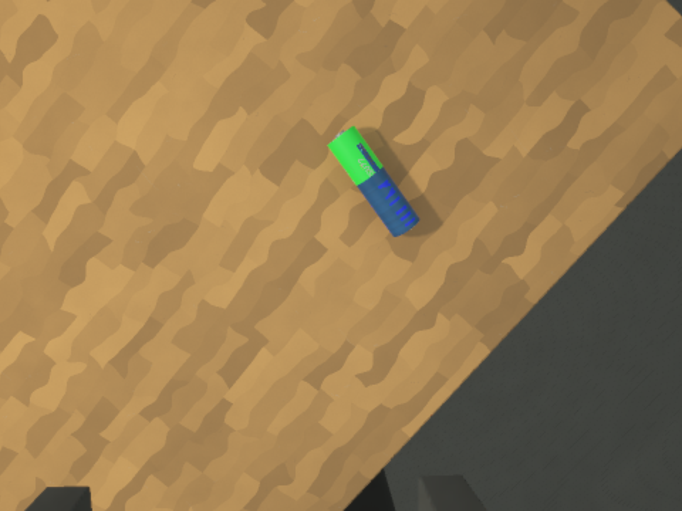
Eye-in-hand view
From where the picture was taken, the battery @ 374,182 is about 27.3 cm away.
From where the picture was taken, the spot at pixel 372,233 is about 29.6 cm away.
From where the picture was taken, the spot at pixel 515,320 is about 31.2 cm away.
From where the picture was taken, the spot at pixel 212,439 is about 30.9 cm away.
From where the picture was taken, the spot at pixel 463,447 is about 127.7 cm away.
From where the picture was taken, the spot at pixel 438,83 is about 28.5 cm away.
